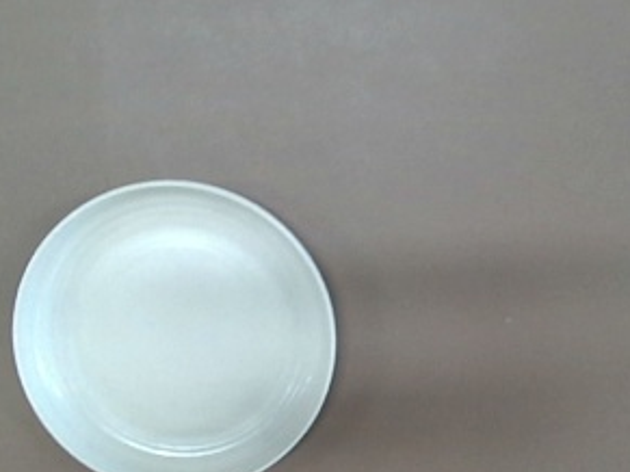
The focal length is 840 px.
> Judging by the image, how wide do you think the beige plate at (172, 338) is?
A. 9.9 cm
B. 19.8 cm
B. 19.8 cm
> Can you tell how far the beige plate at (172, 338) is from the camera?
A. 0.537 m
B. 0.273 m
A. 0.537 m
